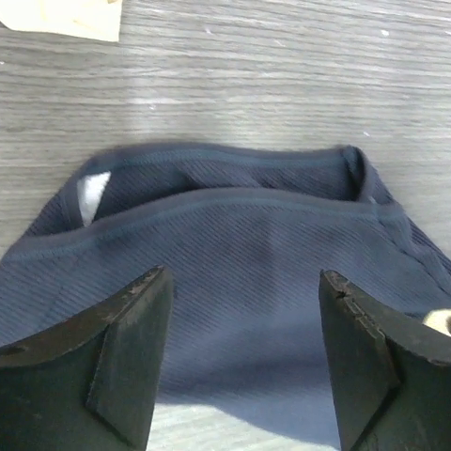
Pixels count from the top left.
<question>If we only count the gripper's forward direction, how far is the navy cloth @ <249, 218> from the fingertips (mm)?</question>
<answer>41 millimetres along the approach axis.</answer>
